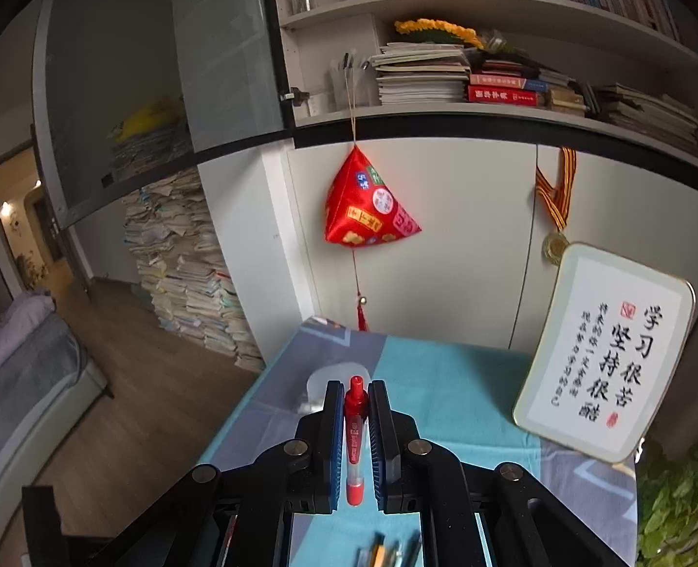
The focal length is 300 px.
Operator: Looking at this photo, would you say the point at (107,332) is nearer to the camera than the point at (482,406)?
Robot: No.
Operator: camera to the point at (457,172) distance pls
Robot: Approx. 51.1 centimeters.
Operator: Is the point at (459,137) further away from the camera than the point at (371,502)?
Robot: Yes.
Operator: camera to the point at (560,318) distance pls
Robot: Approx. 27.9 centimeters.
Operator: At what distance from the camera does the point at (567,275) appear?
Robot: Approx. 27.3 centimeters.
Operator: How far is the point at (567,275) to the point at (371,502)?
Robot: Approx. 33.7 centimeters.
